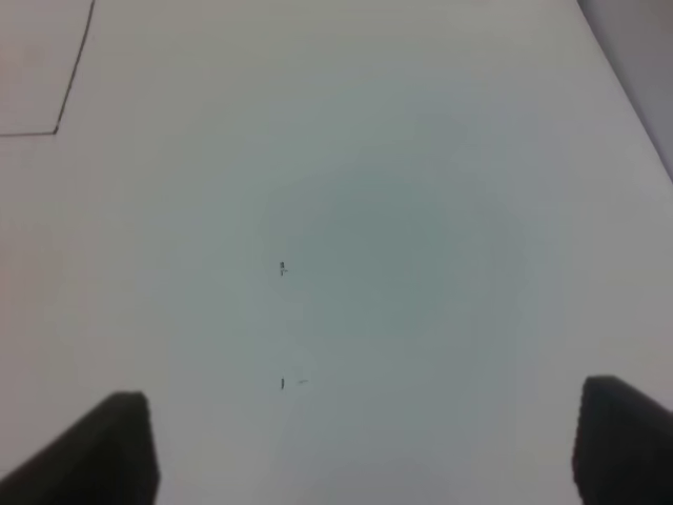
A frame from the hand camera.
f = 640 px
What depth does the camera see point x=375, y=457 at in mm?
~362 millimetres.
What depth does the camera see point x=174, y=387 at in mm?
~383 millimetres.
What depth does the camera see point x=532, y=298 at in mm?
~436 millimetres.
